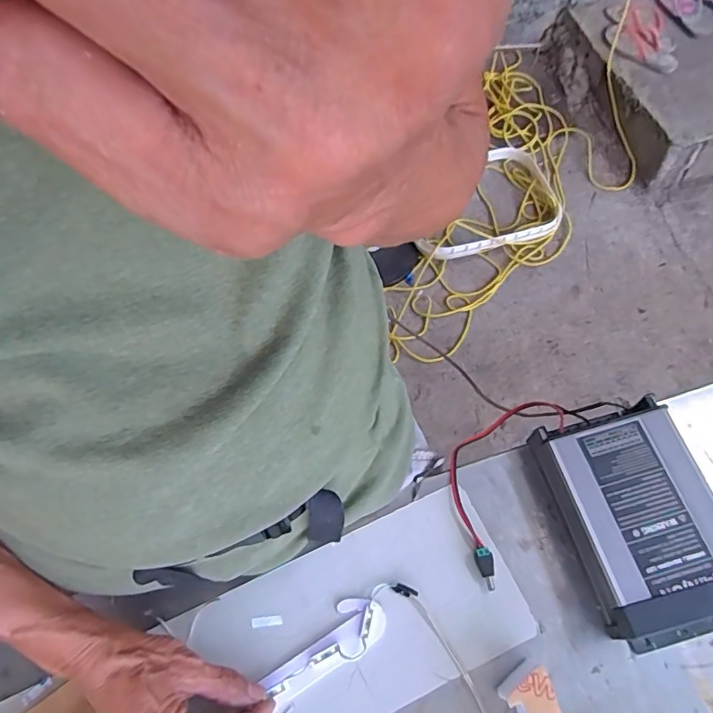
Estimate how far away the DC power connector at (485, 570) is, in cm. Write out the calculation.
Opposite edges: (477, 546), (494, 588)
Real size ~ 3.8 cm
Apparent size = sqrt((494 - 477)**2 + (588 - 546)**2) = 45 px
Focal length ~ 520 px
Depth = focal length * real size / apparent size = 520 * 3.8 / 45 = 43.9 cm
